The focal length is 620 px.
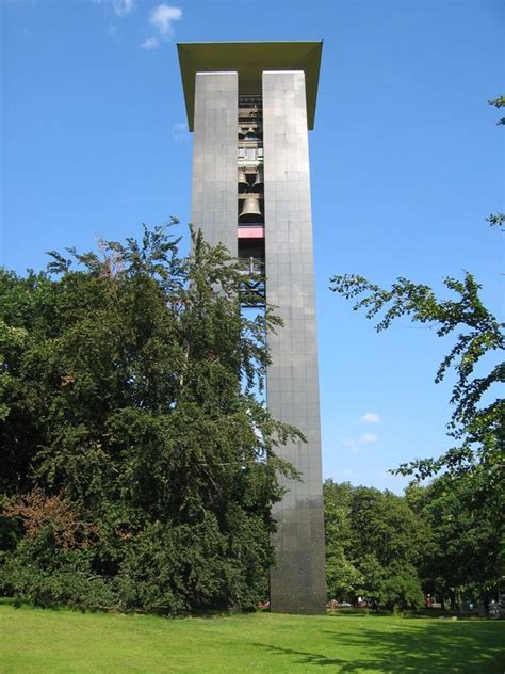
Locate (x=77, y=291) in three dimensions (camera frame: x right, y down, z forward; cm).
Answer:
(-663, -171, 2333)

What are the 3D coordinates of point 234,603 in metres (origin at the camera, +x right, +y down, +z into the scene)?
(-0.59, 8.90, 20.64)

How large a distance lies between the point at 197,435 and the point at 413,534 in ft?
104

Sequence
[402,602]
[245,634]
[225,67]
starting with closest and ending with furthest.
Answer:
[245,634], [225,67], [402,602]

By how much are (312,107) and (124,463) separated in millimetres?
27145

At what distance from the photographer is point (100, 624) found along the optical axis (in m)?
16.4

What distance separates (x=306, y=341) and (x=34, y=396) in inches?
505

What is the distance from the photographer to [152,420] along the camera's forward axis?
18.9 metres

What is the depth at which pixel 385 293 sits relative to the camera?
930 centimetres

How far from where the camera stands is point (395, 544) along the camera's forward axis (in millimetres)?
43812

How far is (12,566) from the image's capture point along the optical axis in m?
19.6

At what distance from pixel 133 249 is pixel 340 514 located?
106 feet

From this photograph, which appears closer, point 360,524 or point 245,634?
point 245,634

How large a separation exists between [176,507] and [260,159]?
2068cm

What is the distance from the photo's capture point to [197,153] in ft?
107

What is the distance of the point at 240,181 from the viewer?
33.3 metres

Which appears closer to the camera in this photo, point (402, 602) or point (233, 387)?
point (233, 387)

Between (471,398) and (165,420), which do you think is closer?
(471,398)

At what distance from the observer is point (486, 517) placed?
9.51 m

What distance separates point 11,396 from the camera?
22203 mm

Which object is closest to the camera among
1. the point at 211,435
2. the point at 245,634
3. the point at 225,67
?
the point at 245,634

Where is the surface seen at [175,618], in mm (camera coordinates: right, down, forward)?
(-2329, 8464, 18578)

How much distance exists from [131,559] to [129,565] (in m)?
0.20
